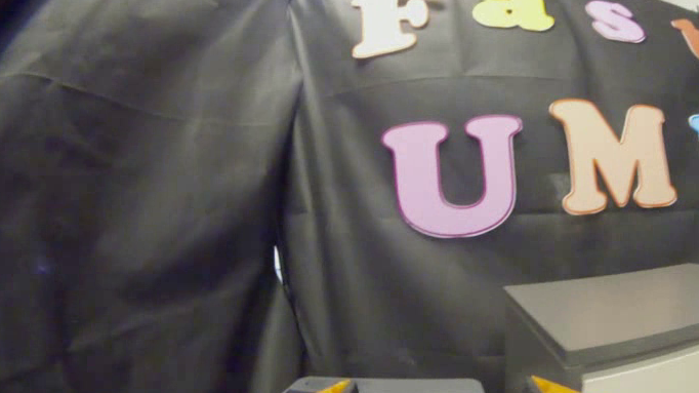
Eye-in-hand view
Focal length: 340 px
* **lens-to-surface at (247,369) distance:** 45 cm
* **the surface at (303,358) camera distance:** 51 cm
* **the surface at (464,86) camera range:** 57 cm
